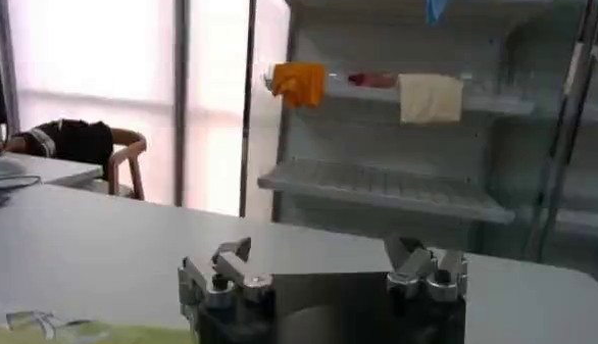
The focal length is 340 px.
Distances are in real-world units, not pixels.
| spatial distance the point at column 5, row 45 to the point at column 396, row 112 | 2.50 m |
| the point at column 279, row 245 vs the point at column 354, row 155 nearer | the point at column 279, row 245 |
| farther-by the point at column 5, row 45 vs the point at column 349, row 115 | 0.72 m |
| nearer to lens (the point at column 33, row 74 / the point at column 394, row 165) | the point at column 394, row 165 |
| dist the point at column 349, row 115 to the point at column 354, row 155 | 0.18 m |
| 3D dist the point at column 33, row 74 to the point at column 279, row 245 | 2.46 m |
